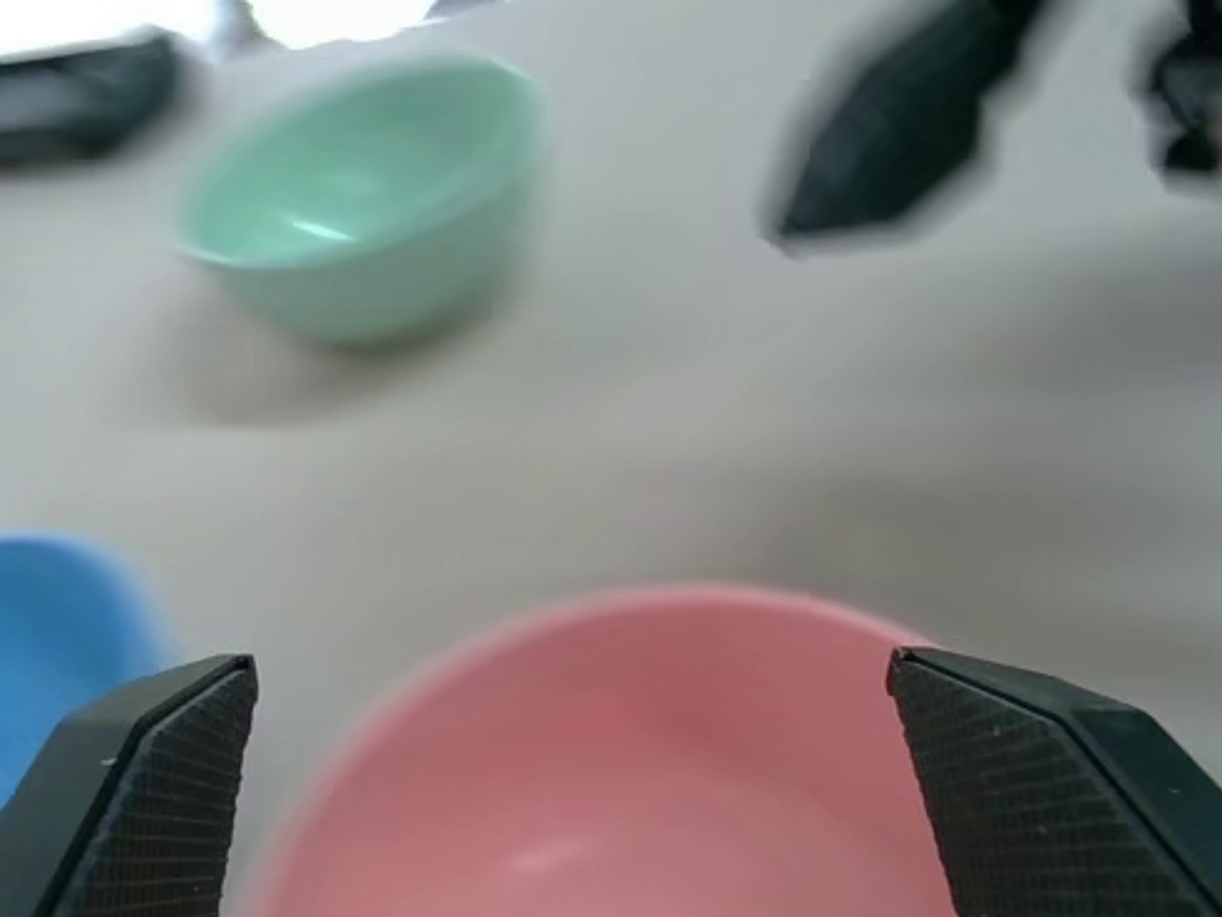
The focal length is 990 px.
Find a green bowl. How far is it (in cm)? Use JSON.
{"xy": [356, 172], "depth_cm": 40.4}
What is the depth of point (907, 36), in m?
0.162
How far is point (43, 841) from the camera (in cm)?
6.4
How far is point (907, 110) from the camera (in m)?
0.157
